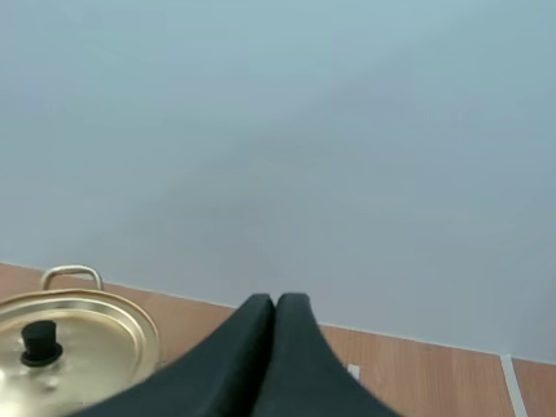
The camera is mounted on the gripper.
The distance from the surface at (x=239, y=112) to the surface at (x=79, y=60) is 17.0cm.
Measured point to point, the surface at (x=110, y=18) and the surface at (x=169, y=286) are 30.0cm apart.
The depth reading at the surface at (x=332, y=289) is 55.9cm.
